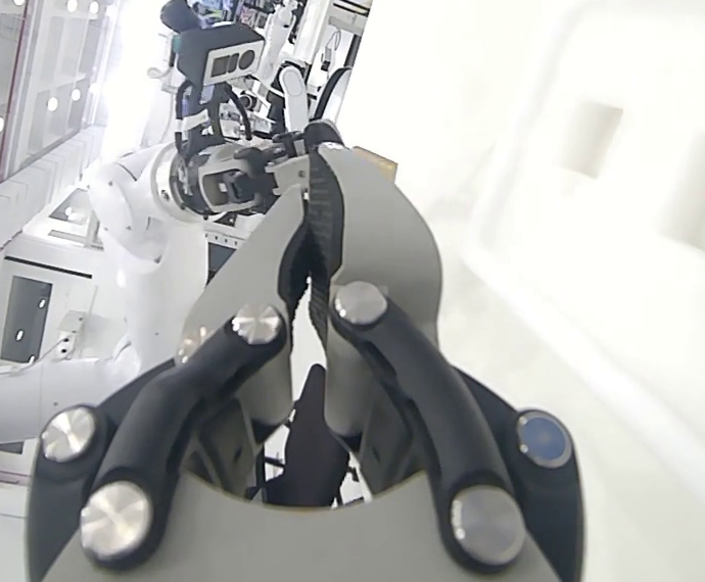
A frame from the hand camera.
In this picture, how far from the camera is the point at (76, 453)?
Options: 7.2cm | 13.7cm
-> 7.2cm
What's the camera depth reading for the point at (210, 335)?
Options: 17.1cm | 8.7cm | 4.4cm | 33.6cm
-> 8.7cm
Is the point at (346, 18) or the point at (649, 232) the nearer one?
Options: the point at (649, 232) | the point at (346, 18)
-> the point at (649, 232)
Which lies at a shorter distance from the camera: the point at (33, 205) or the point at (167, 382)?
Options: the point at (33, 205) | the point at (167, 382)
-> the point at (167, 382)
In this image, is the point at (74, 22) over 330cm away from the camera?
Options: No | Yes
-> Yes
